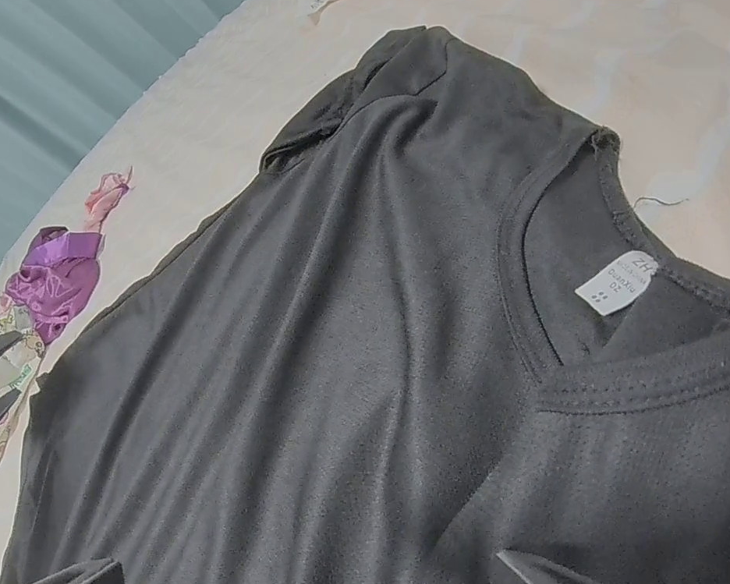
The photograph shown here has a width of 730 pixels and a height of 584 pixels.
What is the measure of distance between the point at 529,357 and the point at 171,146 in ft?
1.918

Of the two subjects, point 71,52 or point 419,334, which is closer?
point 419,334

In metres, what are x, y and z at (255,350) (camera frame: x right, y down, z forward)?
(-0.062, 0.033, 0.223)

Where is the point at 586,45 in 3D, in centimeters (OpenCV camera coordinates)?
(13.8, -15.2, 22.2)

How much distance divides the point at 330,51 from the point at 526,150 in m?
0.303

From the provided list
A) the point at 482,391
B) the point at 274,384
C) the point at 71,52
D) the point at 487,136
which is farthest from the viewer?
the point at 71,52

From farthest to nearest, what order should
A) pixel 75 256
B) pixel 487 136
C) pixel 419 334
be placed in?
pixel 75 256
pixel 487 136
pixel 419 334

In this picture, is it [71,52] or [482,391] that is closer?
[482,391]

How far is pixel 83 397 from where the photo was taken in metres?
0.313

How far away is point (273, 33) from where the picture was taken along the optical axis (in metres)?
0.579

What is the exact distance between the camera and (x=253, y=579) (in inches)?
5.83

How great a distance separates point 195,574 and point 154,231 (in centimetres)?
36.5

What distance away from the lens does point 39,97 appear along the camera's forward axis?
123.2 cm

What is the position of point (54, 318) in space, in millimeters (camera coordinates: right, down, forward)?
(-414, 22, 445)

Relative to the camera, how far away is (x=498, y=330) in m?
0.161

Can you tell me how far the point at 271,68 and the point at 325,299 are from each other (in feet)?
1.354

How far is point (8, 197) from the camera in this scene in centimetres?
148.6

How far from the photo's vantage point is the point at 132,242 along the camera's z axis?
441 mm

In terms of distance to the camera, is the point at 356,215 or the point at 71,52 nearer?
the point at 356,215

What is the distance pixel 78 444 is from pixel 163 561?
6.93 inches

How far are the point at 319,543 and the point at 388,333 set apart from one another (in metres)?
0.096

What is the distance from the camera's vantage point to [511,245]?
0.181 m

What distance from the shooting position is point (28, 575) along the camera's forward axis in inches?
8.95
